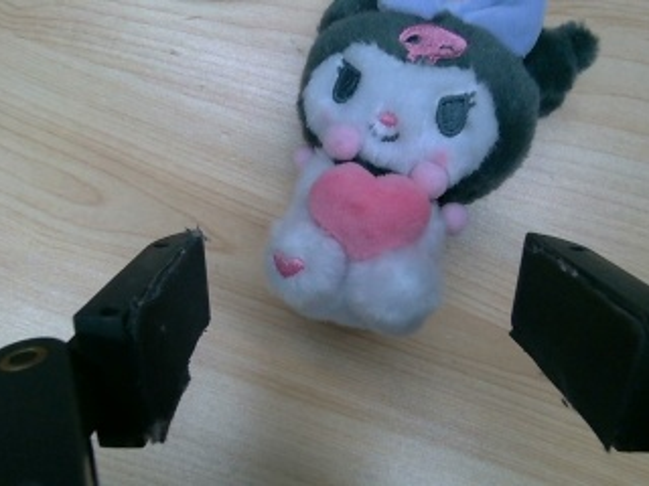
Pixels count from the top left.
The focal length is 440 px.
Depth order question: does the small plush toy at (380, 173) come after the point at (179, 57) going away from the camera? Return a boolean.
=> false
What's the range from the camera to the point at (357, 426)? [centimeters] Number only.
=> 15.4
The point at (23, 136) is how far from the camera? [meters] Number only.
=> 0.159
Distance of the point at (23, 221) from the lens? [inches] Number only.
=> 6.1
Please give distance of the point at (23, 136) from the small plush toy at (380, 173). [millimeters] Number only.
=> 131
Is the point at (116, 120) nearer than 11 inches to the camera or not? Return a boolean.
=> true
